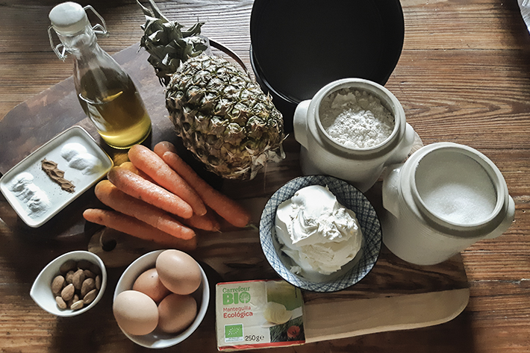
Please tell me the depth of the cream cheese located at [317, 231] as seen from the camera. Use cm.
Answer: About 53.5 cm from the camera.
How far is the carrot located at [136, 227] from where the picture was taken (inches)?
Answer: 24.5 in or so.
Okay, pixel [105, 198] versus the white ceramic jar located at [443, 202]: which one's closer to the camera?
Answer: That's the white ceramic jar located at [443, 202].
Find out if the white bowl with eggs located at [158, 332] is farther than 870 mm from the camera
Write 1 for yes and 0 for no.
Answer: 0
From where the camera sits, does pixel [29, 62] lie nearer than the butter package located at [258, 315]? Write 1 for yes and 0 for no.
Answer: 0
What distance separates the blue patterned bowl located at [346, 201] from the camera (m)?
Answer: That's 0.593 m.
